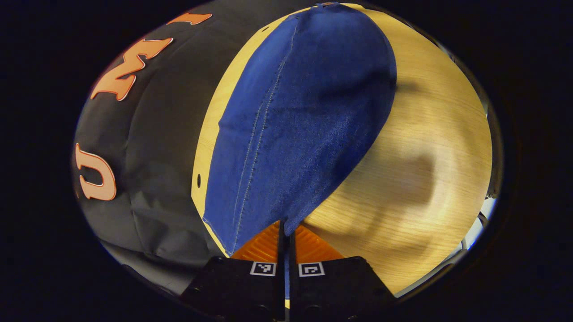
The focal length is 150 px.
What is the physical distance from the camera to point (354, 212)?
110 mm

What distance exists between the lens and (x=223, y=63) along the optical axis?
0.486 m

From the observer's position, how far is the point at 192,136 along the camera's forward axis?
0.523 metres

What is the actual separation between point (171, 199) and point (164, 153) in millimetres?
240

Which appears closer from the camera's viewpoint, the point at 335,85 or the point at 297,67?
the point at 335,85

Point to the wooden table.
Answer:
(425, 133)

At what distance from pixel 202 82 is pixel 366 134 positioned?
0.690 metres

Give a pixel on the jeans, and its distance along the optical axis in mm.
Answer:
(295, 125), 161 mm

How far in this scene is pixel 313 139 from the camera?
0.461 feet

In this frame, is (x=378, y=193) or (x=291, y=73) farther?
(x=291, y=73)

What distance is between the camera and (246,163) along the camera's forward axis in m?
0.227

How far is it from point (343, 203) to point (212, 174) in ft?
1.116

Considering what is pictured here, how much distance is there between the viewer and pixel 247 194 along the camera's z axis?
219 mm

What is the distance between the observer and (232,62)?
491 millimetres

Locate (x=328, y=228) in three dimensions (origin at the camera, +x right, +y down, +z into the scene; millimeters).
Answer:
(43, 74, 126)

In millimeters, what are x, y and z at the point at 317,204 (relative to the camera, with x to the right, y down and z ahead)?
(31, 46, 134)

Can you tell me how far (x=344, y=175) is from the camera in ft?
0.401

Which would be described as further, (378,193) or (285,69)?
(285,69)

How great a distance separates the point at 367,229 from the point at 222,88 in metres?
0.622
